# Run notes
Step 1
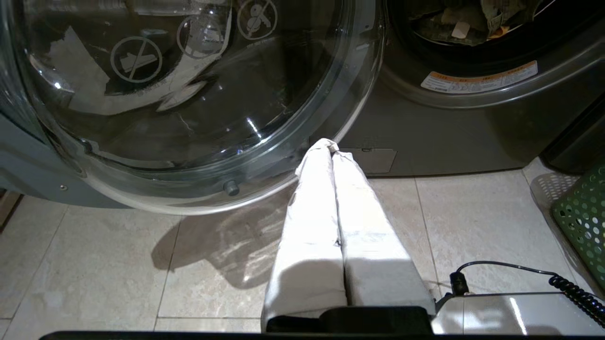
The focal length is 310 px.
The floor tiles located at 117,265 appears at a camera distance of 31in.
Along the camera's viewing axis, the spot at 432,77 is 26in out.
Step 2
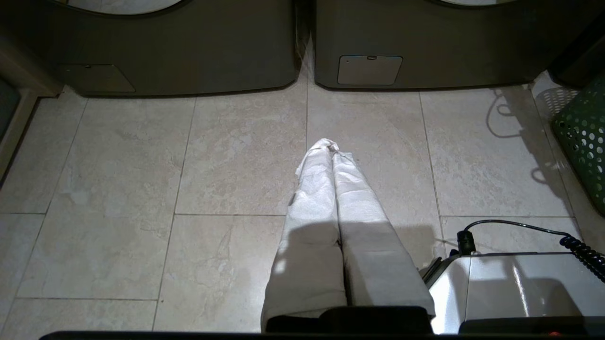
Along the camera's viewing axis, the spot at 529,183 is 32in out.
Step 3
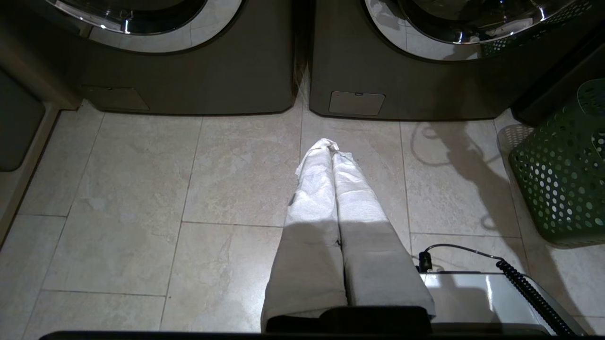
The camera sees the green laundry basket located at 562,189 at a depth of 31in.
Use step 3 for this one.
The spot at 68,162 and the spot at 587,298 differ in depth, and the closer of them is the spot at 587,298.
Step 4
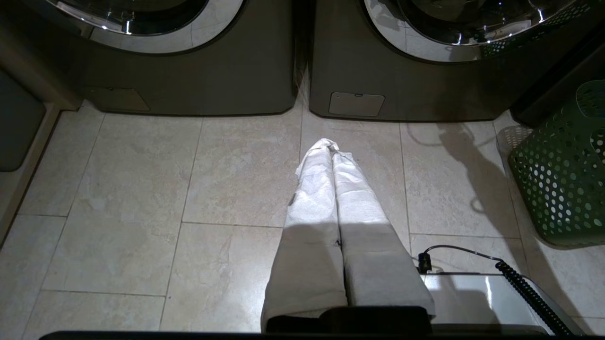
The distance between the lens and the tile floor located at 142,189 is 38in.
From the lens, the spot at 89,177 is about 38in away.
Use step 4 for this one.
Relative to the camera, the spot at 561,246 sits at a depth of 35in.
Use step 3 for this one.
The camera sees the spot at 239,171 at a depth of 39in.
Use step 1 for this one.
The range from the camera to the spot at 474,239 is 32in.
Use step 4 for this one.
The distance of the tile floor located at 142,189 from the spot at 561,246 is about 51in.
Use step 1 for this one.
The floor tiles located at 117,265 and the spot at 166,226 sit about 6in from each other.
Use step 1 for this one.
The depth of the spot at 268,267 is 31in.
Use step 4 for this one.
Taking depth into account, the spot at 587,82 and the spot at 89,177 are 56in apart.
